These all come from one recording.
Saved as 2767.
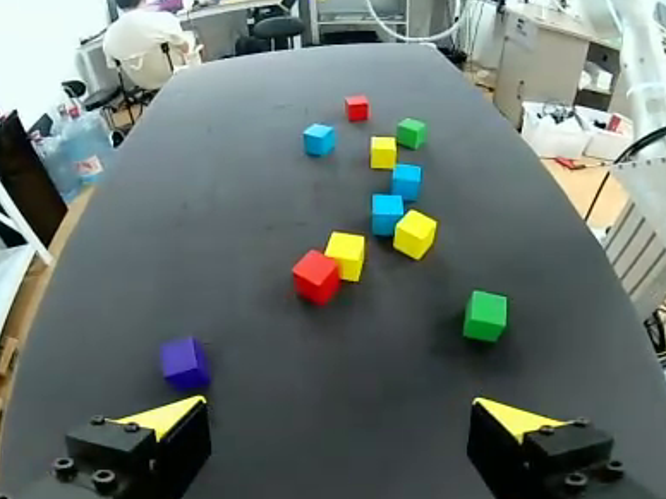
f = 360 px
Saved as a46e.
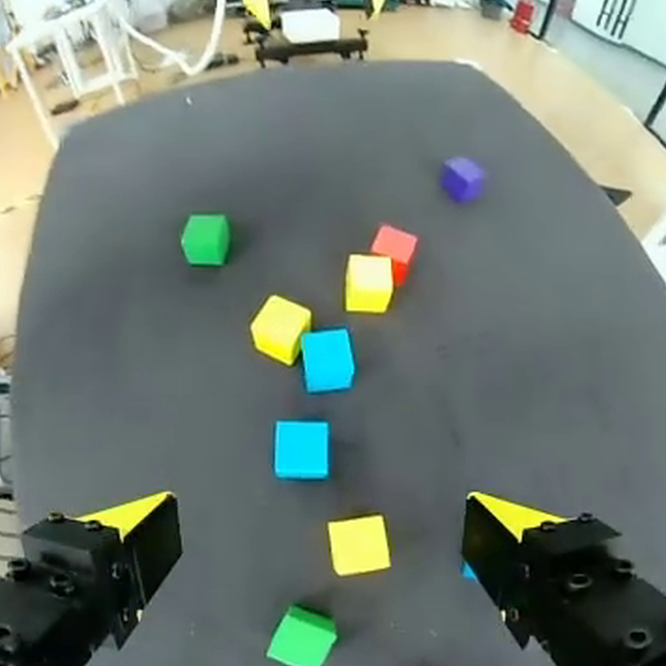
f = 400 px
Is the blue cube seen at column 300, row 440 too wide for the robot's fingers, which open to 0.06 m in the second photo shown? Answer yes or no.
no
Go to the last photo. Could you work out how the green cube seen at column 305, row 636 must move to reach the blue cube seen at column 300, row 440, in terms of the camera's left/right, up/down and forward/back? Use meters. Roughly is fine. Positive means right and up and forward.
+0.00, +0.10, +0.05
